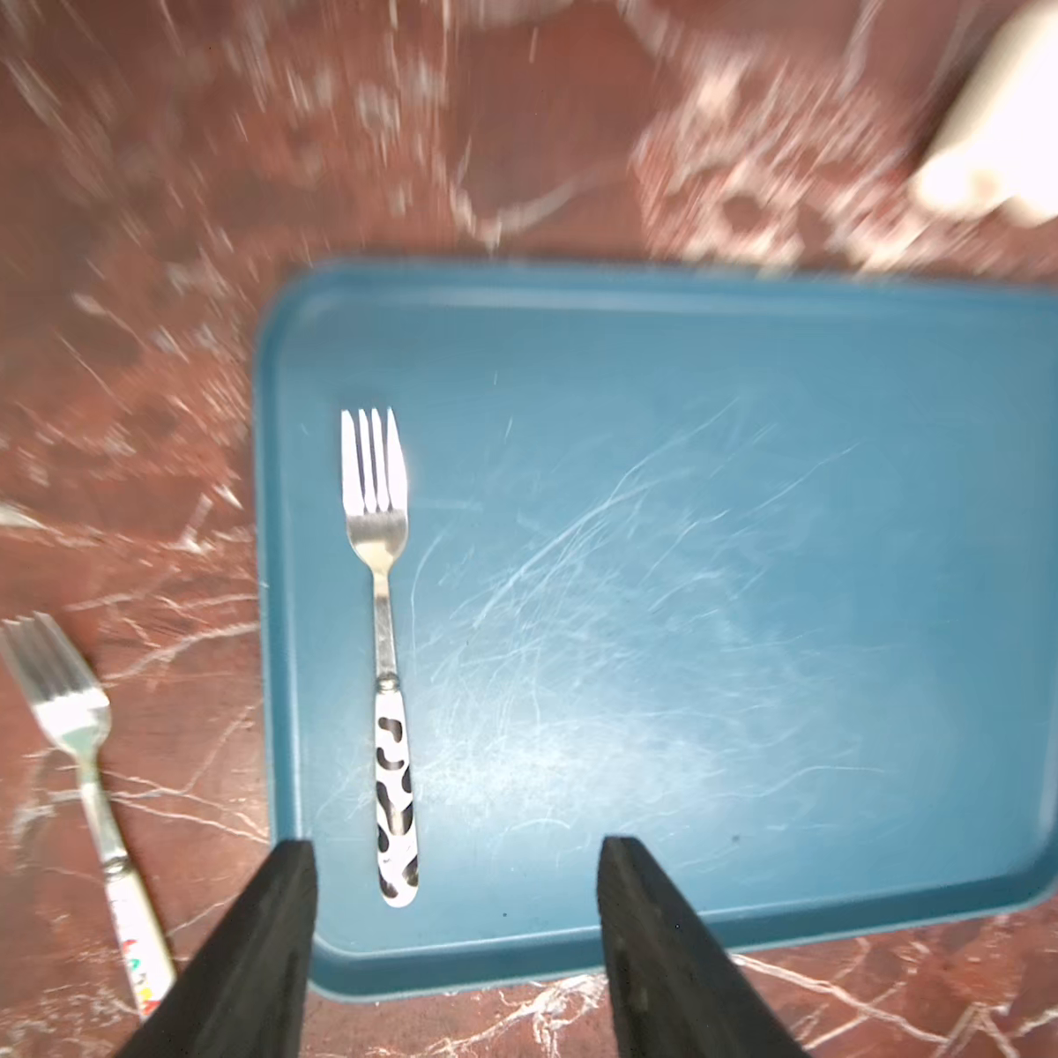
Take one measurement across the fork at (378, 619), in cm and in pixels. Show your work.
Physical size ≈ 18.0 cm
Endpoints: (372, 409), (387, 903)
Size in pixels = √((387 - 372)² + (903 - 409)²) = 494 px
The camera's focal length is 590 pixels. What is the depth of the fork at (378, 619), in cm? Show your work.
Distance = focal length × physical size / size in pixels = 590 × 18.0 / 494 = 21.5 cm
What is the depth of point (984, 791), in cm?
28.7
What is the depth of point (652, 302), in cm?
23.8
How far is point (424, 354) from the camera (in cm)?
22.8
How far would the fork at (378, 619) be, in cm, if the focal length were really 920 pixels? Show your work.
Distance = focal length × physical size / size in pixels = 920 × 18.0 / 494 = 33.5 cm
